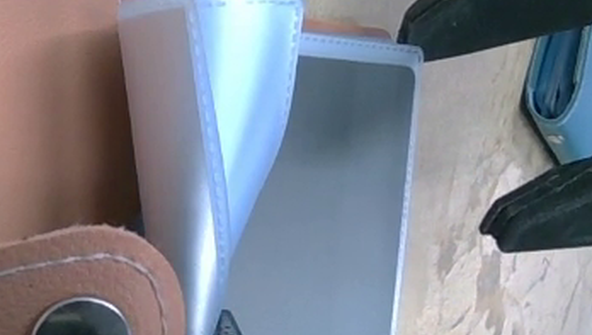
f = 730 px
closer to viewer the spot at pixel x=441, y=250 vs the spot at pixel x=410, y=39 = the spot at pixel x=410, y=39
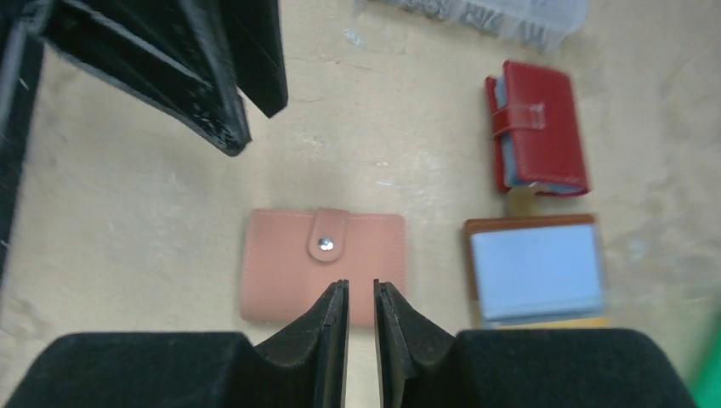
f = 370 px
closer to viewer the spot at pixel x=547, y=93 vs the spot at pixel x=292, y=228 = the spot at pixel x=292, y=228
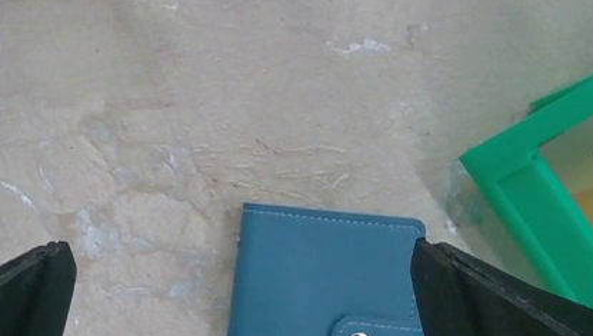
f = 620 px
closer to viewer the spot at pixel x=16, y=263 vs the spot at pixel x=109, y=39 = the spot at pixel x=16, y=263
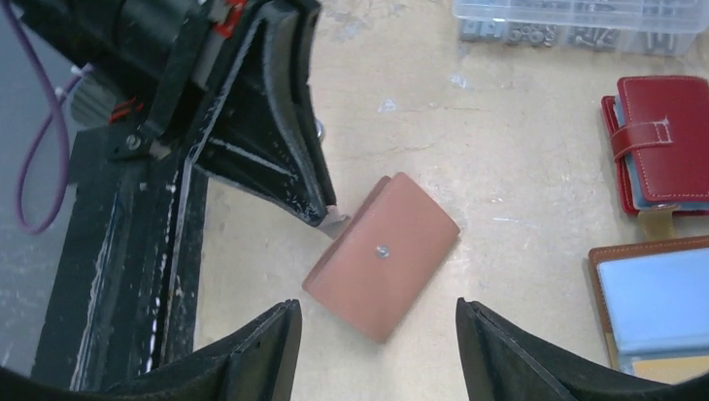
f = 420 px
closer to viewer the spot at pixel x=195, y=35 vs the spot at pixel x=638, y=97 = the spot at pixel x=195, y=35
